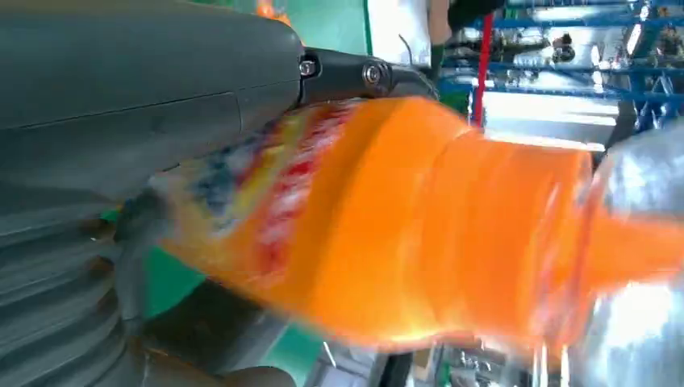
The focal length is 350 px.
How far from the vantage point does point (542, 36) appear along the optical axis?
11.704 feet
